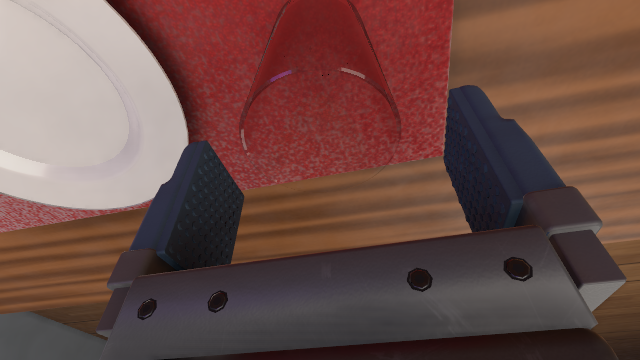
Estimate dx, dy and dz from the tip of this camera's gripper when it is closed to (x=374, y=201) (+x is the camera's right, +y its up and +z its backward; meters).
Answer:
(0.060, -0.038, -0.229)

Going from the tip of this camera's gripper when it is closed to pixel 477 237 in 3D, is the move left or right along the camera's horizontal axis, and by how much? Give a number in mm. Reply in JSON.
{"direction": "right", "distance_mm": 28}

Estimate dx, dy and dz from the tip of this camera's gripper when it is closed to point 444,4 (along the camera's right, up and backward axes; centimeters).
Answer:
(7.6, 10.1, -6.7)

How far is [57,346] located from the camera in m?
2.841

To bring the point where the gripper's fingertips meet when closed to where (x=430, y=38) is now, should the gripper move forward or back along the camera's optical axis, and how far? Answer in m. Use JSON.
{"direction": "forward", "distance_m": 0.083}

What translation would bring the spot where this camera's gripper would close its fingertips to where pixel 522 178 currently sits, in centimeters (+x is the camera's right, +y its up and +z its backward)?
(4.6, -1.2, 5.4)

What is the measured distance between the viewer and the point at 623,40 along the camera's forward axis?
22.3 cm

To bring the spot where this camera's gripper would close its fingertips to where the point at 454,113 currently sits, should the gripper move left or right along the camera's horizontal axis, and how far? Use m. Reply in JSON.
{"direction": "right", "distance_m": 0.042}

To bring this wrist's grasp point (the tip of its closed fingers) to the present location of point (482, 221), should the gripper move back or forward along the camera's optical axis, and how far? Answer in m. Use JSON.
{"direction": "back", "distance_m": 0.034}

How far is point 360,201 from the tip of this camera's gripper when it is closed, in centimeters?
23.6

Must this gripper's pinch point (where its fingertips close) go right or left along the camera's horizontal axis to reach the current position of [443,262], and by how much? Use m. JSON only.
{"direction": "right", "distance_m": 0.020}

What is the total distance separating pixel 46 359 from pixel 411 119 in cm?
390.4

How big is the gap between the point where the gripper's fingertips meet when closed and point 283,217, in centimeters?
26.3

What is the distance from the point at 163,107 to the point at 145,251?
0.579ft

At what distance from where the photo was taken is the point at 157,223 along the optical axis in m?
0.097

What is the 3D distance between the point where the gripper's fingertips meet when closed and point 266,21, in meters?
0.125

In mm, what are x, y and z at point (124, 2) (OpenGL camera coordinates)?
(-125, 113, -195)

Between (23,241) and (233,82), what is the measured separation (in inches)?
16.35

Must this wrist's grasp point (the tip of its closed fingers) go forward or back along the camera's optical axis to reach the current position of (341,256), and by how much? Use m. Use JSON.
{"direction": "back", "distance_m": 0.063}

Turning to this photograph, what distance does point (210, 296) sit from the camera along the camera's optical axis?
69 millimetres
